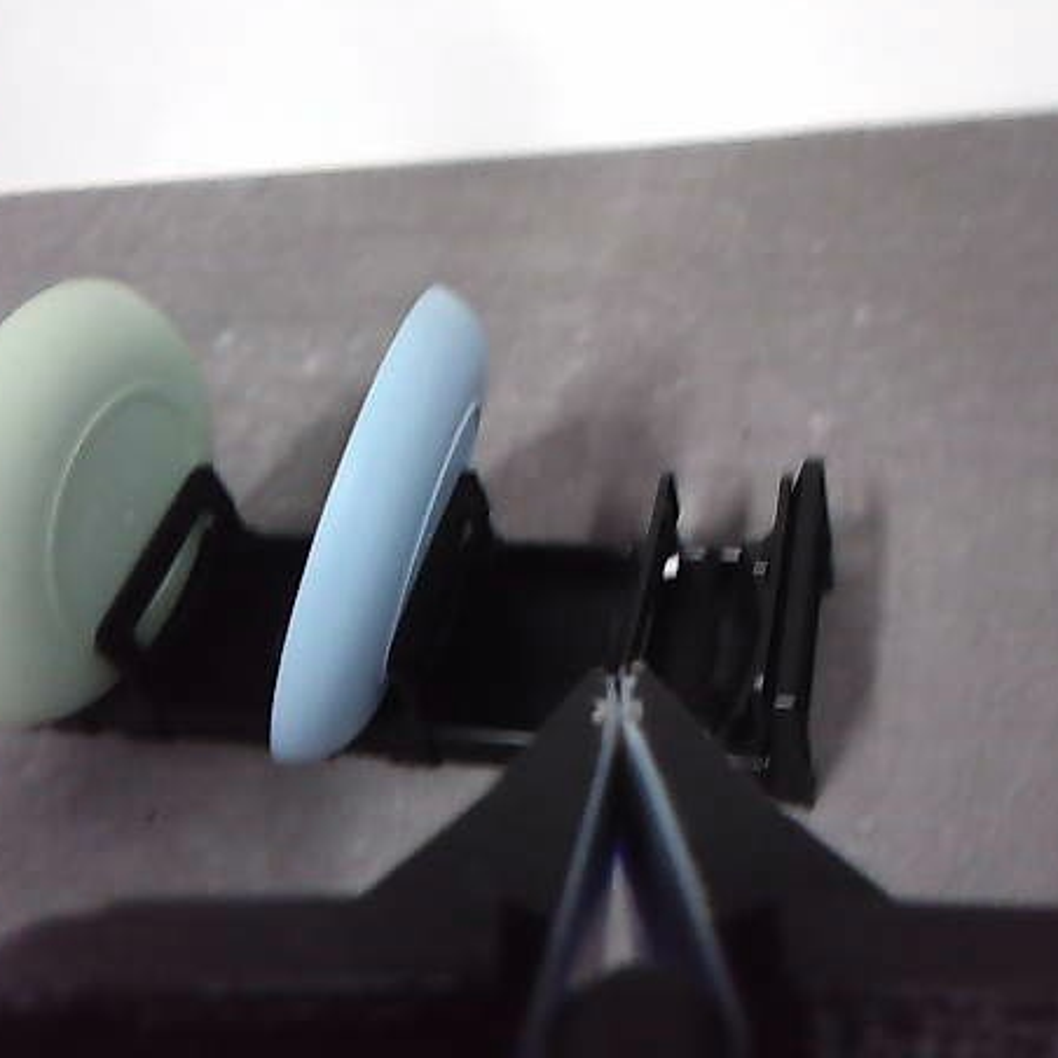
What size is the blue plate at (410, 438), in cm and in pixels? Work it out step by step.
Actual size: about 18.5 cm
Edge pixels: (293, 762), (463, 301)
Apparent size = sqrt((463 - 293)^2 + (762 - 301)^2) = 491 px
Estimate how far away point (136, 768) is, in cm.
50.3
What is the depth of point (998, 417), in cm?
54.0
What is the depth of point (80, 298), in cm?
43.9
